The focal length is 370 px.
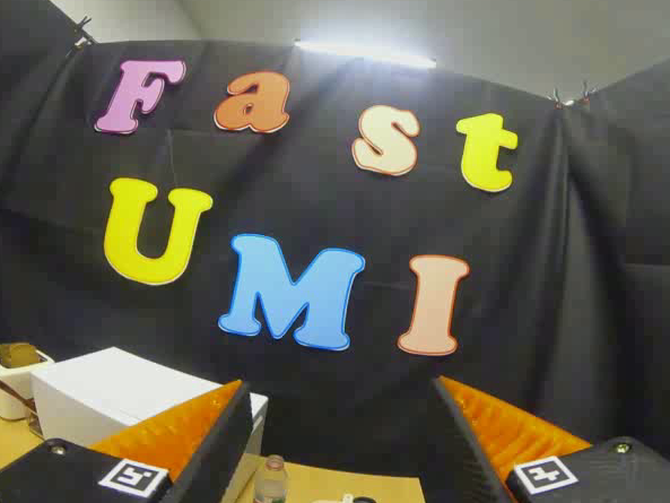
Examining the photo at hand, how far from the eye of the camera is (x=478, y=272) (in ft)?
2.983

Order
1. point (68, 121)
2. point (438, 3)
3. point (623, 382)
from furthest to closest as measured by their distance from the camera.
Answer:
point (438, 3) > point (68, 121) > point (623, 382)

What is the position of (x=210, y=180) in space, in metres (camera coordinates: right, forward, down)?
(-0.356, 0.975, -0.228)

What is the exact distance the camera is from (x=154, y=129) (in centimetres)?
99.2

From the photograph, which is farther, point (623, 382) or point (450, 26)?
point (450, 26)

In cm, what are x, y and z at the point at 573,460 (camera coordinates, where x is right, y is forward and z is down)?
(6.3, 6.5, 6.4)

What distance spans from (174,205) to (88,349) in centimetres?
57.0

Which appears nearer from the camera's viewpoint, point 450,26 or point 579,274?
point 579,274

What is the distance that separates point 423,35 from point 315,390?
3.057m

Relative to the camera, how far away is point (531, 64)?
2.416m

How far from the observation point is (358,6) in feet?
7.640

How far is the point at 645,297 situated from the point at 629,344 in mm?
118

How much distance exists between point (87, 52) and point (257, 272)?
4.420 feet

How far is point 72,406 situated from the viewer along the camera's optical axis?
1.493 feet

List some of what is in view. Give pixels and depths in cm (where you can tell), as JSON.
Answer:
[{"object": "small bottle", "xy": [268, 490], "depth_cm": 47.2}, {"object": "microwave", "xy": [111, 397], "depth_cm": 52.4}, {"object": "white toaster", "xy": [8, 384]}]

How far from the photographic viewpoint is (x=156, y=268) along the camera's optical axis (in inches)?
36.13

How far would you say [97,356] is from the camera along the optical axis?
0.673 metres

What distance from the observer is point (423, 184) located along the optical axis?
38.16 inches
